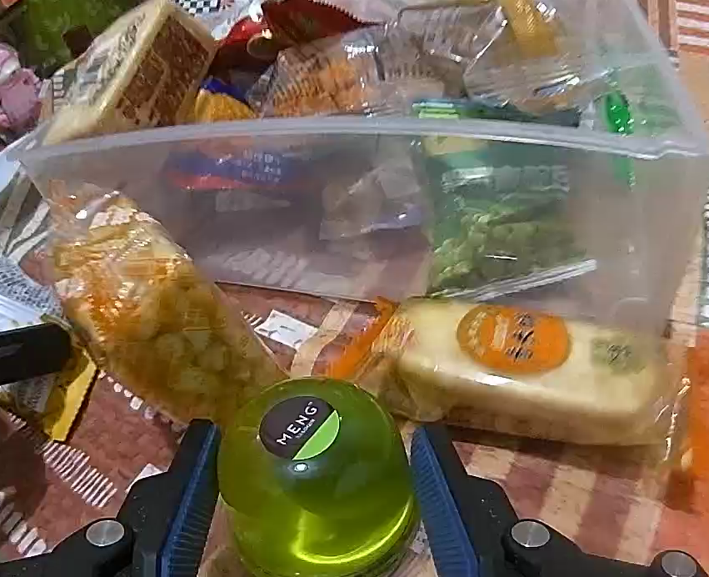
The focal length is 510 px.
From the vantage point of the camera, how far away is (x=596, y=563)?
0.232ft

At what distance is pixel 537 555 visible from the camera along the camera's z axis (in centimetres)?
7.0

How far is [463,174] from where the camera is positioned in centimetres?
12.6

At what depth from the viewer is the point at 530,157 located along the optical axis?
11.4 centimetres

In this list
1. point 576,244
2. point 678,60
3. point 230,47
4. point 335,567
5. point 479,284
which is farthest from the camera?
point 678,60

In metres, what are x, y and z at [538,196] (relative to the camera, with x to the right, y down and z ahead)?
(0.046, -0.023, 0.122)

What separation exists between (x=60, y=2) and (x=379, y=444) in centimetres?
168.3

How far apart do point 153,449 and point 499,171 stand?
0.437 feet

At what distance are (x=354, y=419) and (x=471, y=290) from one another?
2.76 inches

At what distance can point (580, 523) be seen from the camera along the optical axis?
11.5cm

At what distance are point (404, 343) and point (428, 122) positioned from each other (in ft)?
0.18

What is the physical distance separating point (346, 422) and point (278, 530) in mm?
29

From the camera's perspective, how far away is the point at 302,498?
0.338 ft

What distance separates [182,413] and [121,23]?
179 mm

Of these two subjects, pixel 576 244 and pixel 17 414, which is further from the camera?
pixel 17 414

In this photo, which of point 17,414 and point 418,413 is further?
point 17,414

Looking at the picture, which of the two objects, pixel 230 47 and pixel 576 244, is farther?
pixel 230 47

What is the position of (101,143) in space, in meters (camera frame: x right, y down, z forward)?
(-0.087, -0.052, 0.159)

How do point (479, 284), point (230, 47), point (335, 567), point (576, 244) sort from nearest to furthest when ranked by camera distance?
1. point (335, 567)
2. point (576, 244)
3. point (479, 284)
4. point (230, 47)

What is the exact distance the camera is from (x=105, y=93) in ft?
0.56

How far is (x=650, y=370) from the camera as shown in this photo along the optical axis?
116mm

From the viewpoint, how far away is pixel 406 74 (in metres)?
0.18

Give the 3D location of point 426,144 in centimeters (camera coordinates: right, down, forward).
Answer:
(1.8, -3.5, 12.2)
